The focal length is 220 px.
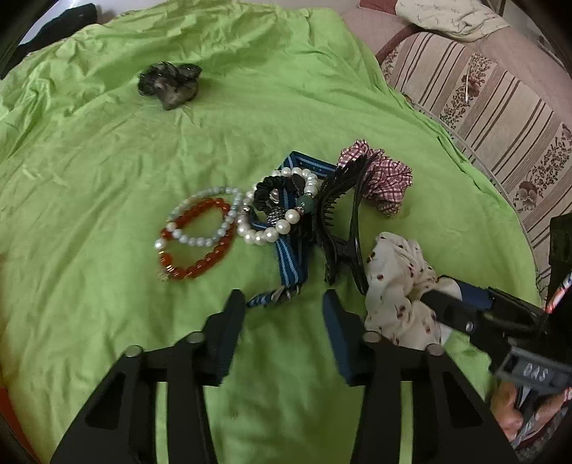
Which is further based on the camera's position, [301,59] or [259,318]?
[301,59]

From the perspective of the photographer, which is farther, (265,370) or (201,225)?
(201,225)

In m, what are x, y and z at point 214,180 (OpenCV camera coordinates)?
(-0.058, -0.048, 0.172)

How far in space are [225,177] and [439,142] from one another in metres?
0.47

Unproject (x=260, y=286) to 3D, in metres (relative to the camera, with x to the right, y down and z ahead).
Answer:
(-0.015, 0.030, 0.132)

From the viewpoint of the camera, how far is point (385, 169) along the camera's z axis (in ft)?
0.62

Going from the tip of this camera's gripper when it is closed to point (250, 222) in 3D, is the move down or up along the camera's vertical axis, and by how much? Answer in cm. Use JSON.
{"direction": "up", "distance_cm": 4.6}

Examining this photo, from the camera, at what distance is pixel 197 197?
15.6 centimetres

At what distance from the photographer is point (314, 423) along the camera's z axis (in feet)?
0.29

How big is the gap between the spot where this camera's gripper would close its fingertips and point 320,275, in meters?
0.03

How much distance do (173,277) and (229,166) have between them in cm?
11.2

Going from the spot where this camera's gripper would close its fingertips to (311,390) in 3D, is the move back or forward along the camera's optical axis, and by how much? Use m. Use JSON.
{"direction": "back", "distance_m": 0.031}

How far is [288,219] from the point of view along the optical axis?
0.14m

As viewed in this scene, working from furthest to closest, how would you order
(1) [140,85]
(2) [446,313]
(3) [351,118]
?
(3) [351,118]
(1) [140,85]
(2) [446,313]

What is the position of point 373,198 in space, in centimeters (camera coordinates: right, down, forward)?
(7.9, -3.6, 18.4)

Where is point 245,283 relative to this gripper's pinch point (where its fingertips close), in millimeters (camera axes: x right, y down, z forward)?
(-24, -7, 1)

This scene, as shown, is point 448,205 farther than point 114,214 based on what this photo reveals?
Yes

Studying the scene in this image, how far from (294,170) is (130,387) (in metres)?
0.17

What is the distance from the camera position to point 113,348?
0.274 ft

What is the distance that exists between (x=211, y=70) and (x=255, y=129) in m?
0.20

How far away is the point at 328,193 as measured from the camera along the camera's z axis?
0.15m

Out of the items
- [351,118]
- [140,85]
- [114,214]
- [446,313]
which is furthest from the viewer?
[351,118]

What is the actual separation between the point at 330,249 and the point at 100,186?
196 millimetres

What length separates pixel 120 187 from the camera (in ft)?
0.47

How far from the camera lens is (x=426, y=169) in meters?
0.28

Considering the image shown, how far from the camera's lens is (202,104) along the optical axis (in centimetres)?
24.6

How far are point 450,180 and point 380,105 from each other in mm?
194
